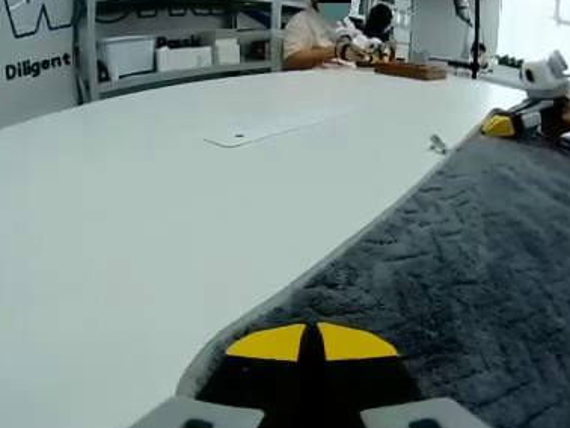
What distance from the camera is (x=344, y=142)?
35.7cm

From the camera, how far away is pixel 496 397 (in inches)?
3.31

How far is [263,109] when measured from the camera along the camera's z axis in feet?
1.708

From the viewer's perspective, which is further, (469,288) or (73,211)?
(73,211)

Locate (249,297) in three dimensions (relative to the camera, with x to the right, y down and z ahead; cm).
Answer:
(-1.7, 4.0, 14.9)

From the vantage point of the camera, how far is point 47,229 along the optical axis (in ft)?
0.625

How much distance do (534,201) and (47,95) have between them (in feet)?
8.678

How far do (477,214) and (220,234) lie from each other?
17.8cm

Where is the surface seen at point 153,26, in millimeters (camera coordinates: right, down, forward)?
(-1132, -1520, 2144)

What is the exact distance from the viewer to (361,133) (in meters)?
0.391

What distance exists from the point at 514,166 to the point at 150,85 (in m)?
2.611

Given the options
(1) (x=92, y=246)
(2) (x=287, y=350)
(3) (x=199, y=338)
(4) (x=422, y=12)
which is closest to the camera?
(2) (x=287, y=350)

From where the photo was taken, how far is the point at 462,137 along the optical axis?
394 mm

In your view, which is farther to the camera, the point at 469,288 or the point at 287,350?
the point at 469,288

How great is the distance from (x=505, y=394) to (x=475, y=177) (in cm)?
22.6

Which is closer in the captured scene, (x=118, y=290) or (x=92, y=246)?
(x=118, y=290)

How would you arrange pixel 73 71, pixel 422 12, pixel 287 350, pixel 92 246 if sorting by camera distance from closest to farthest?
pixel 287 350
pixel 92 246
pixel 73 71
pixel 422 12

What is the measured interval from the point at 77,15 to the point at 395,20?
4.027 meters

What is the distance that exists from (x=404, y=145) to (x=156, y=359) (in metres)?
0.340

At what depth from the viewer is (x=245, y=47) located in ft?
9.155

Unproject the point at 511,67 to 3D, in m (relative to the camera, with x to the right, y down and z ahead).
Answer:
(2.793, -1.756, 2.868)

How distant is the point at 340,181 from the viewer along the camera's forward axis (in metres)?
0.263

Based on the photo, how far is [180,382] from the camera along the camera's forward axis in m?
0.106
